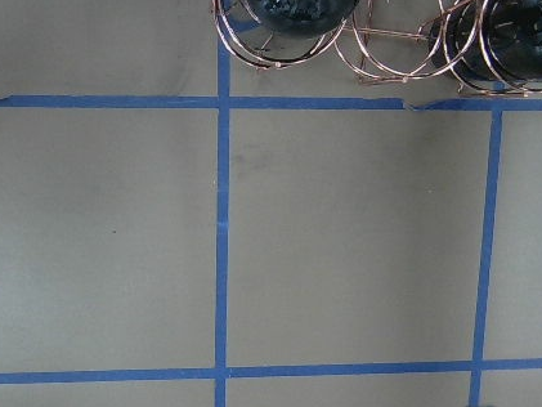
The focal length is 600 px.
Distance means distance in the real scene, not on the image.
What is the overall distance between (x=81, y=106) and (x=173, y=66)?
0.266 ft

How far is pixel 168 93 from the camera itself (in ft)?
1.588

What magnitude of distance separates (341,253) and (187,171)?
6.00 inches

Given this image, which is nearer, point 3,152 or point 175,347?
point 3,152

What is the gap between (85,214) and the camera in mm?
491

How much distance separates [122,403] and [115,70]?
11.41 inches

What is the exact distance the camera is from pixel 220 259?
51.3cm

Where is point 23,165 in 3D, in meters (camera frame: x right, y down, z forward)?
(-0.203, -0.031, 0.478)

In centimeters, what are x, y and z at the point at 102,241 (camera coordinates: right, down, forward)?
(-14.3, 3.2, 49.6)

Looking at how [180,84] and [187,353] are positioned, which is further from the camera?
[187,353]

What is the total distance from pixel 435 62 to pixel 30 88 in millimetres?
330

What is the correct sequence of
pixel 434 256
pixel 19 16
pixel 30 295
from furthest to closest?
pixel 434 256 → pixel 30 295 → pixel 19 16

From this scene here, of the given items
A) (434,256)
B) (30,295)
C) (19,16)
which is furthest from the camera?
(434,256)

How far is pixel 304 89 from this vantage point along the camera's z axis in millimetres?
498

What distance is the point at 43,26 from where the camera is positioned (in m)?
0.462

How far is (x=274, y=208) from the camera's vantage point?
20.15 inches

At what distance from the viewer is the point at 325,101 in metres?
0.502

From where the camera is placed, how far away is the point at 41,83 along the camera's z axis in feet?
1.539

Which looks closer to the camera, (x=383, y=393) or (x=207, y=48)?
(x=207, y=48)

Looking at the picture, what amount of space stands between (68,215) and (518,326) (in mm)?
415

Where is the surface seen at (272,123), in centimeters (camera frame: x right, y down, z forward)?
(0.1, -6.8, 50.0)

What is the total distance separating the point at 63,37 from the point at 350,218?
0.924 feet

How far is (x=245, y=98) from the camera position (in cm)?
49.3
